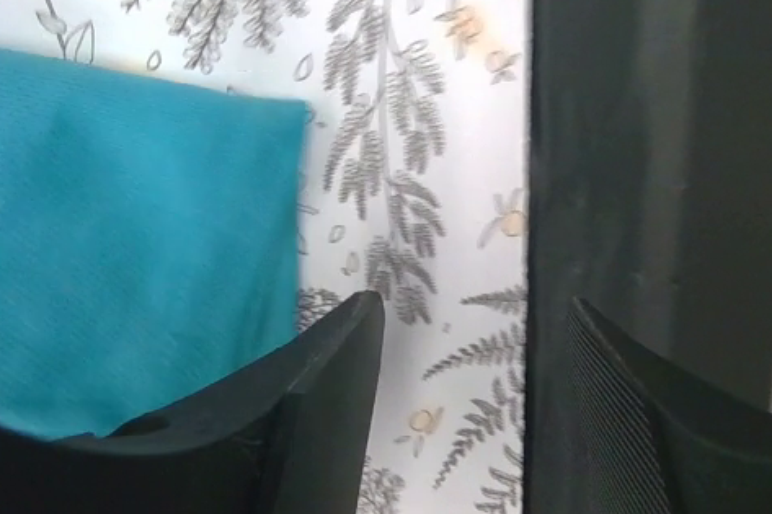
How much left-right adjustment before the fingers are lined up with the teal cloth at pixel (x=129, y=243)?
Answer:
left: 6.7 cm
